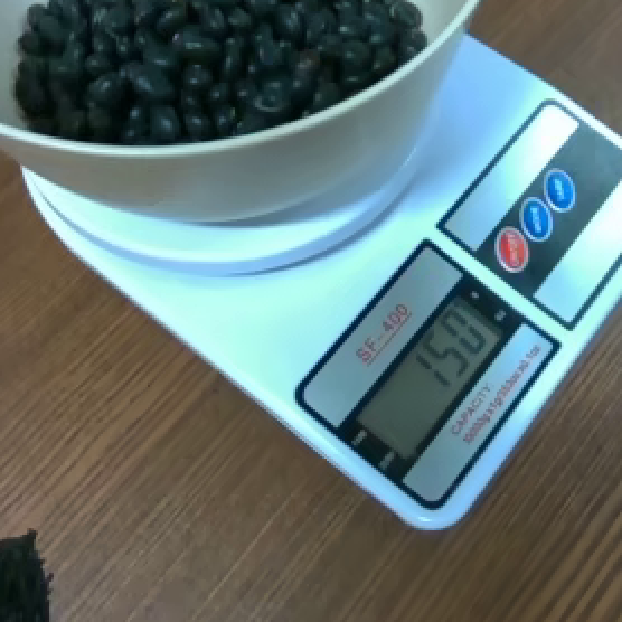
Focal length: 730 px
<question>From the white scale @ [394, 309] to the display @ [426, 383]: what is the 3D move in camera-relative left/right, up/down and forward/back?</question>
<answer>right: 1.0 cm, down: 2.3 cm, back: 0.5 cm</answer>
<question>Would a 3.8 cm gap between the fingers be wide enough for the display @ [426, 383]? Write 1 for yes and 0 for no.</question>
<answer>1</answer>
